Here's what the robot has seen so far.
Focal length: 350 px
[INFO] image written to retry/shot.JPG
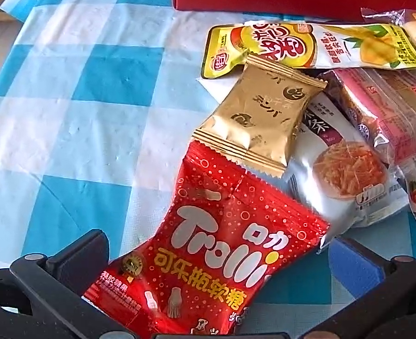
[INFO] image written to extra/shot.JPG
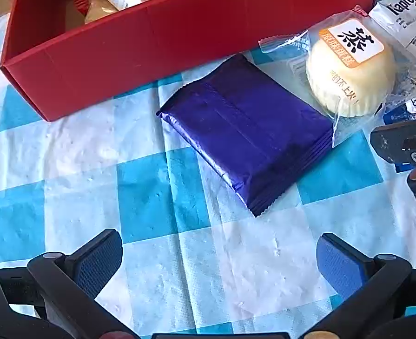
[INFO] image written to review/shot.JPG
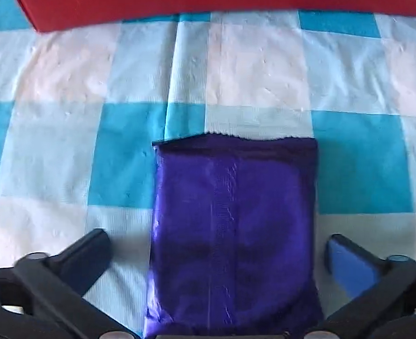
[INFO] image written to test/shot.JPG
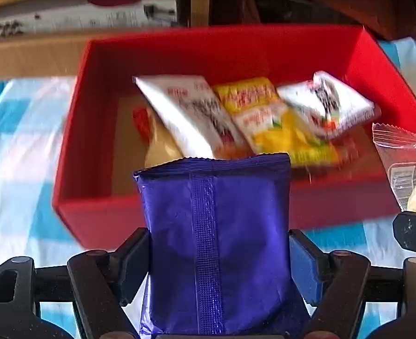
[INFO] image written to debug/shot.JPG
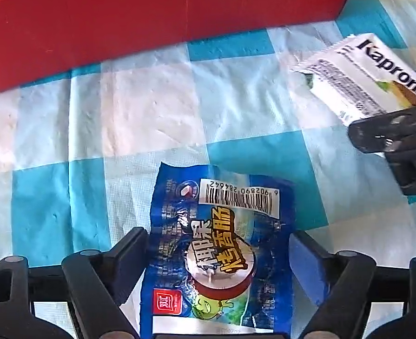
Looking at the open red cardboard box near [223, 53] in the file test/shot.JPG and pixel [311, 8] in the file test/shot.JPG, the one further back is pixel [311, 8] in the file test/shot.JPG.
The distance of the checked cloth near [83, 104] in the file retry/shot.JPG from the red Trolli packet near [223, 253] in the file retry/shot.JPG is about 133 millimeters.
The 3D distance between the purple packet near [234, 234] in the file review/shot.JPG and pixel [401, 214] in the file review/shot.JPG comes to 91 millimeters.
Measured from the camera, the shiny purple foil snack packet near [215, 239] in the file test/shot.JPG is 143 millimeters away.
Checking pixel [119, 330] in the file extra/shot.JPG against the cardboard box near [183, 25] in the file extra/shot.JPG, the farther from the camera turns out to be the cardboard box near [183, 25] in the file extra/shot.JPG.
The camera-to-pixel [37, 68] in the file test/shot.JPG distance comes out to 370 millimeters.
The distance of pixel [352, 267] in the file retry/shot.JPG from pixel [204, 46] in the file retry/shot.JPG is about 192 millimeters.
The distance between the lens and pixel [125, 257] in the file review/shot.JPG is 153 millimeters.
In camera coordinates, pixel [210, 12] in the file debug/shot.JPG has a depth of 191 millimeters.
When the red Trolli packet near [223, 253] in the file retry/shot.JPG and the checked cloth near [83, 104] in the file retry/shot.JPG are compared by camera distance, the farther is the checked cloth.
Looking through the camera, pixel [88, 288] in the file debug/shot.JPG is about 83 millimeters away.
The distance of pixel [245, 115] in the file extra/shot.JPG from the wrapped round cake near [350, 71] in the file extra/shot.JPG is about 71 millimeters.
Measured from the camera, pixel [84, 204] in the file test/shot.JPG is 199 millimeters away.
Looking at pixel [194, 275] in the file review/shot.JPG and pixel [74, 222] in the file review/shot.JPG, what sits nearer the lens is pixel [194, 275] in the file review/shot.JPG.
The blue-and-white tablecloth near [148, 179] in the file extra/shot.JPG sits 221 millimeters from the camera.
